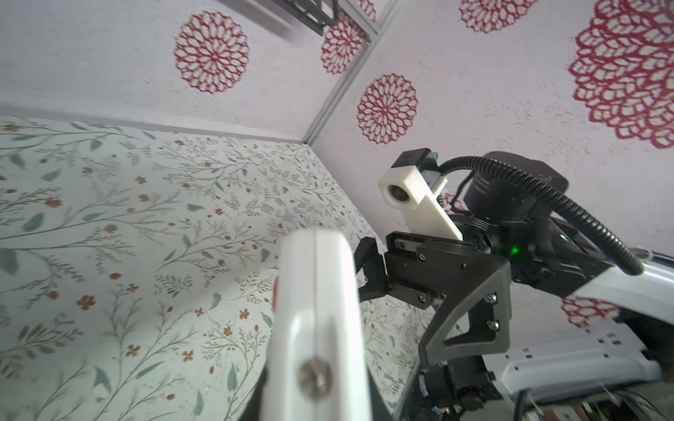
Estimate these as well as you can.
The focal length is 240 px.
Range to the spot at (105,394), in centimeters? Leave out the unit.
25.1

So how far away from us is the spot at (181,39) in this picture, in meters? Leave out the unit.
0.481

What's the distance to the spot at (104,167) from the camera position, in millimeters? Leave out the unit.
405

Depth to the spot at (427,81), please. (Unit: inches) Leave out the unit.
28.0

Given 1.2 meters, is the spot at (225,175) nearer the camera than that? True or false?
true

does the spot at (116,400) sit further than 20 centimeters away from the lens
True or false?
true

